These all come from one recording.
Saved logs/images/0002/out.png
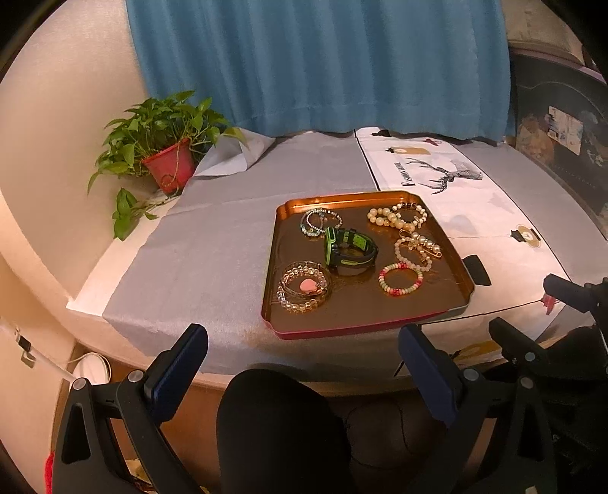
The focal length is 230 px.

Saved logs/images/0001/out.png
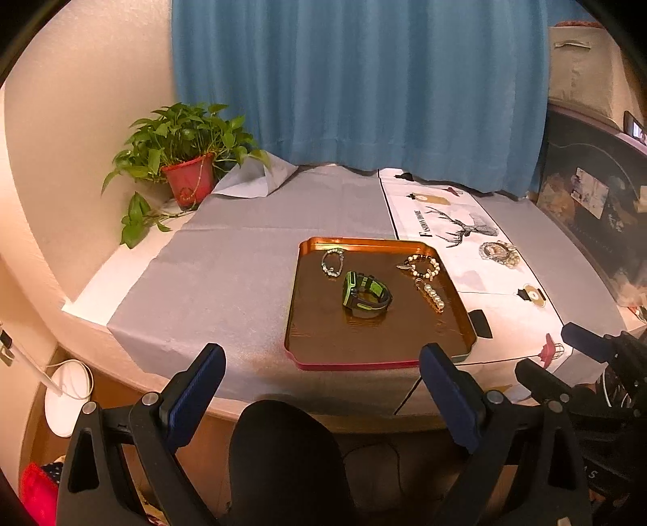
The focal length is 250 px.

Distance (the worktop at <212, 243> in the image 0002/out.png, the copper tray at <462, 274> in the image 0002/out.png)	392 mm
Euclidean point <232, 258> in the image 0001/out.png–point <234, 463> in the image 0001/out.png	348 mm
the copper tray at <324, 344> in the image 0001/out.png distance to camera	309 mm
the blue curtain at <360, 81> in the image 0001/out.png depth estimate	566 mm
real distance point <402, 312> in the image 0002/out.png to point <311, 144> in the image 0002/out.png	621 mm
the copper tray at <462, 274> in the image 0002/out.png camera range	245 mm
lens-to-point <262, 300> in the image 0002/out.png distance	267 mm
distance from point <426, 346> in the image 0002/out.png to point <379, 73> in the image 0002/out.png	784 mm
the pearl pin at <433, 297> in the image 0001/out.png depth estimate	359 mm
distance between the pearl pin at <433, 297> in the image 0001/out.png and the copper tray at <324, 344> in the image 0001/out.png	185 mm
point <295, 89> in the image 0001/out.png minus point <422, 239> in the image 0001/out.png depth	87 mm
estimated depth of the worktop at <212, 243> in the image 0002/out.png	394 mm
